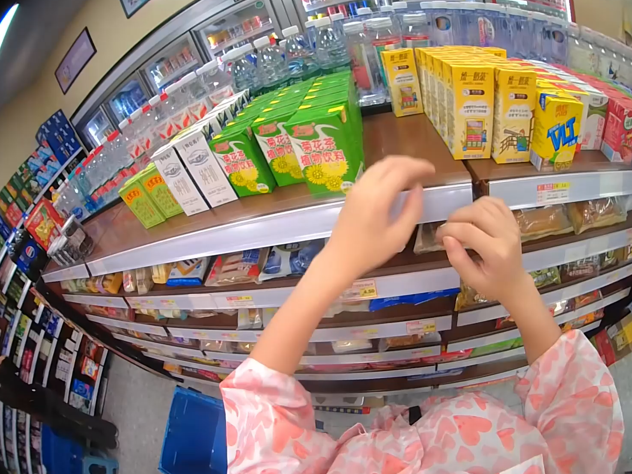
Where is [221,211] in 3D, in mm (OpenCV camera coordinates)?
(-159, -44, 422)

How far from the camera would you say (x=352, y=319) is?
1.969 ft

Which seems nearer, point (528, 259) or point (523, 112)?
point (523, 112)

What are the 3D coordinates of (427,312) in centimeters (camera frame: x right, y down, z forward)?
(25.3, 17.2, 54.5)

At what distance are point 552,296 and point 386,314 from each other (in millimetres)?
464

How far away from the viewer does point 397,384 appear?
114.5 centimetres

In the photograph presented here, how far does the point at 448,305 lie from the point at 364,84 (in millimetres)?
528

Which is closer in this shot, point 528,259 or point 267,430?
point 267,430

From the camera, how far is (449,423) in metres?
0.221

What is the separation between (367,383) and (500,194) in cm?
117.1

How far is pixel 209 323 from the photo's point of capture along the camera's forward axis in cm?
72.4

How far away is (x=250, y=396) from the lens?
0.262 meters

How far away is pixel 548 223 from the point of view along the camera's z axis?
0.336 metres

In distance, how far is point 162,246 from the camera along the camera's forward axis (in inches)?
16.61

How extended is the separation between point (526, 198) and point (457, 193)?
0.105 metres

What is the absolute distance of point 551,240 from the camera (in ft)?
1.090

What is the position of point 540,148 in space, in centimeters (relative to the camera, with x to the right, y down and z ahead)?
(27.9, -11.6, 22.6)

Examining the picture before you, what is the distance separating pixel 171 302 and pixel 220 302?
183 mm

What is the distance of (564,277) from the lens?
0.428 m

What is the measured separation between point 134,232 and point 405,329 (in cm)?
92.2
